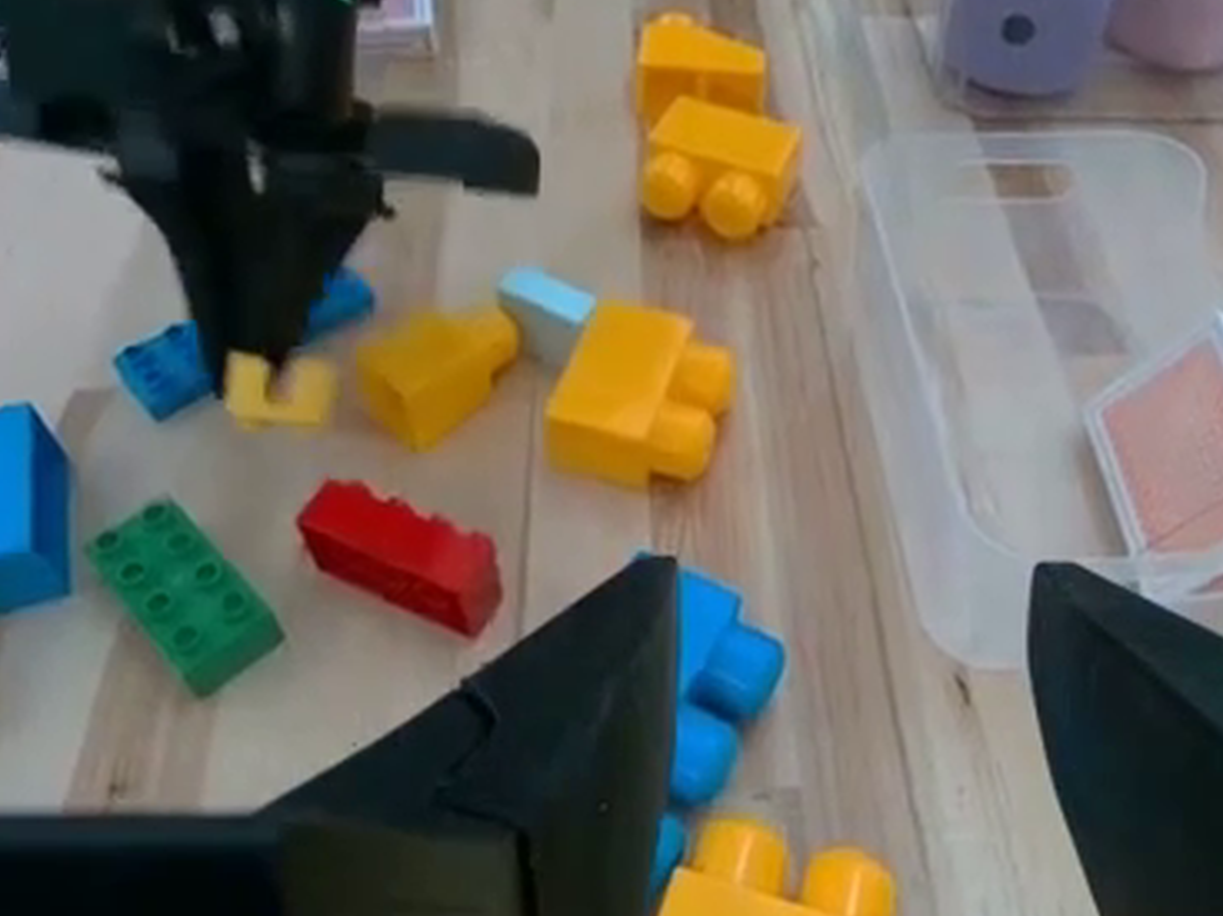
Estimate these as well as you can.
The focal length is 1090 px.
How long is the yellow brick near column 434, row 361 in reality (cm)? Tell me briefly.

It comes to about 6.2cm.

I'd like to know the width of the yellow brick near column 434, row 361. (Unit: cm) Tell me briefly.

That'd be about 4.1cm.

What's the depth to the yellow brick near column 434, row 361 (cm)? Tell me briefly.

Maybe 40.1cm.

